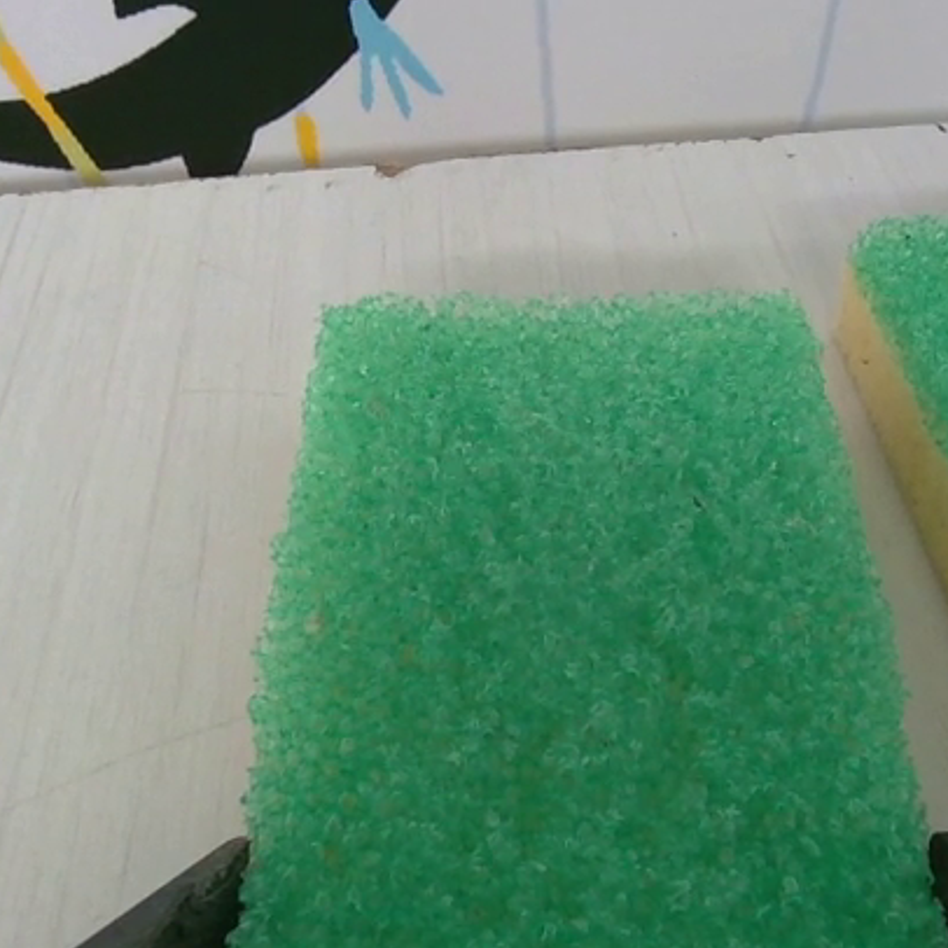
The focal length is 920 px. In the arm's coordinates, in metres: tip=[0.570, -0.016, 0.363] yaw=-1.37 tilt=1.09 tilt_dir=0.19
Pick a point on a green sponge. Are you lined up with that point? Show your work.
Green sponge: at (584, 809)
Going straight down, the gripper lands at: (595, 886)
Error right in the picture: about -0.001 m
Error up in the picture: about 0.003 m
Picture right, in the arm's axes = (cos(yaw), sin(yaw)) = (cos(-1.37), sin(-1.37)) = (0.199, -0.980)
Picture up, in the arm's axes = (-sin(yaw), cos(yaw)) = (0.980, 0.199)
Move = error right * picture right + error up * picture up = -0.001 * (0.199, -0.980) + 0.003 * (0.980, 0.199) = (0.003, 0.002) m
Target = tip + move = (0.570, -0.016) + (0.003, 0.002) = (0.573, -0.014) m
Distance to move = sqrt(0.003^2 + 0.002^2) = 0.004 m
Lined up (within 0.02 m)? 0.004 < 0.02, so yes
